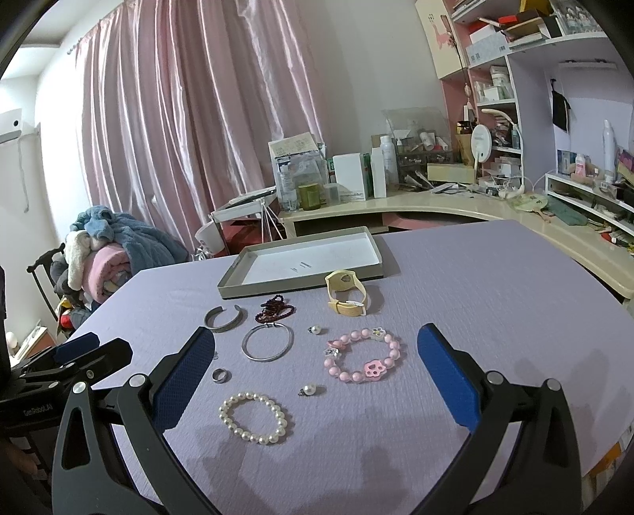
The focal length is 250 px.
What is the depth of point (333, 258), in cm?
49.8
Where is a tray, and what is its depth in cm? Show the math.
Pixel: (298, 263)
Edges: (224, 275), (378, 250)
Apparent size = sqrt((378 - 224)**2 + (275 - 250)**2) = 156 px
Physical size ~ 31.6 cm
Distance = focal length * physical size / apparent size = 250 * 31.6 / 156 = 50.6 cm
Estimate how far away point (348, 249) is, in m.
0.517
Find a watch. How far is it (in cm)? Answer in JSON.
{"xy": [342, 279], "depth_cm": 37.4}
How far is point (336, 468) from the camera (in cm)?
14.7
